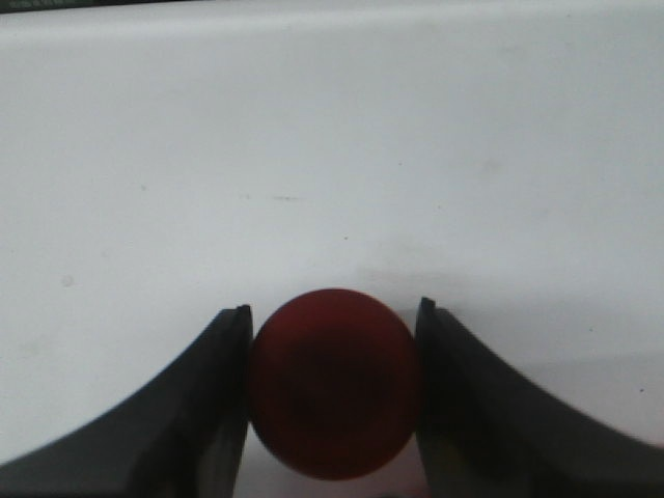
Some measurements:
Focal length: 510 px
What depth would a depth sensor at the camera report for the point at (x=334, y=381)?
9.8 cm
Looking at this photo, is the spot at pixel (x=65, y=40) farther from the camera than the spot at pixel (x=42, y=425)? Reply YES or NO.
YES
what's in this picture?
A dark red round object sits between two black gripper fingers, in front of a white surface with a few small specks and marks.
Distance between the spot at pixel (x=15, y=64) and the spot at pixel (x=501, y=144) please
18.5 cm
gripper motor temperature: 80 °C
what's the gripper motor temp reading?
The gripper motor temperature is 80 °C.
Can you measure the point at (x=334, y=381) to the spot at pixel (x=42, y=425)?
11.8 cm
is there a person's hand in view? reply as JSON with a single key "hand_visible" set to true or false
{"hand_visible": false}
